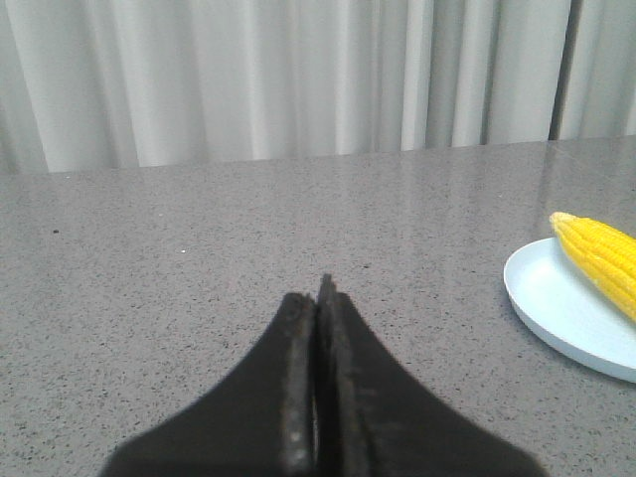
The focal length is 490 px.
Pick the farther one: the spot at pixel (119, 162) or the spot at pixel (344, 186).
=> spot at pixel (119, 162)
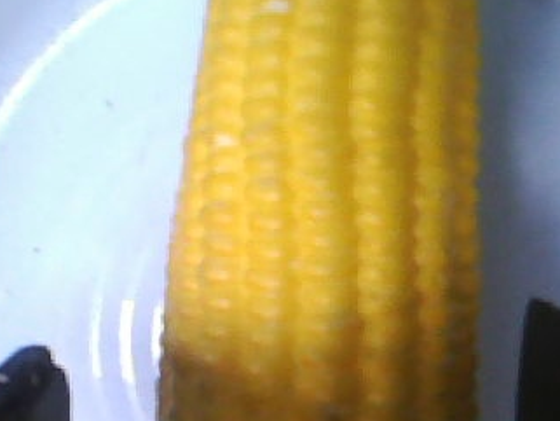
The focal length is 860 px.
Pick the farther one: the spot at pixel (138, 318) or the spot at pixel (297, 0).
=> spot at pixel (138, 318)
